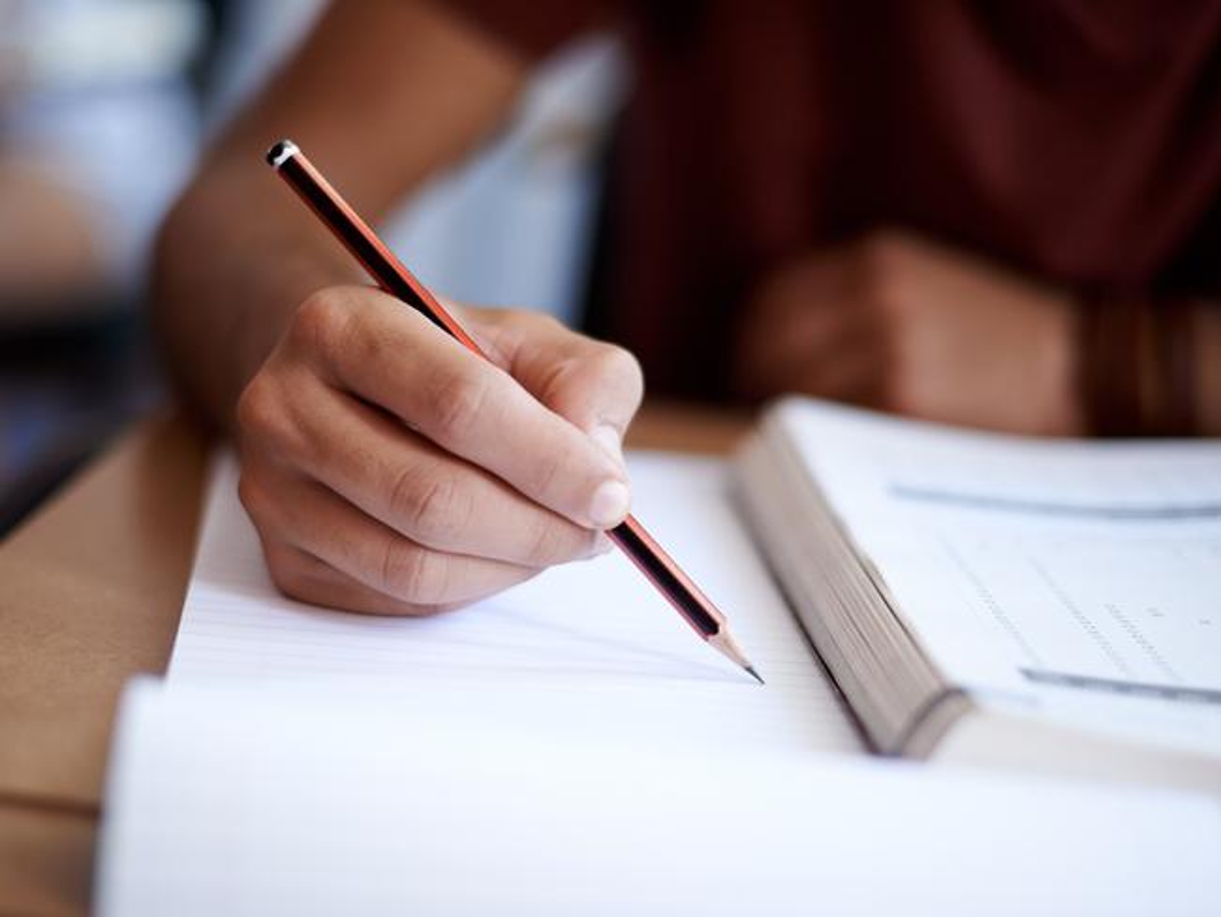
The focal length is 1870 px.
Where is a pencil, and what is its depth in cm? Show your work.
Position in the image: (448, 324)
Endpoints: (275, 147), (759, 681)
Size in the image = √((759 - 275)² + (681 - 147)²) = 721 px
Actual size ≈ 16.6 cm
Distance from the camera = focal length × actual size / size in the image = 1870 × 16.6 / 721 = 43.1 cm
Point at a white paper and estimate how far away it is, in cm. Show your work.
Position in the image: (541, 636)
Endpoints: (186, 613), (818, 664)
Size in the image = √((818 - 186)² + (664 - 613)²) = 634 px
Actual size ≈ 14.8 cm
Distance from the camera = focal length × actual size / size in the image = 1870 × 14.8 / 634 = 43.7 cm
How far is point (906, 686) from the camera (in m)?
0.401
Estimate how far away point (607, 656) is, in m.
0.436
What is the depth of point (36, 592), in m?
0.462
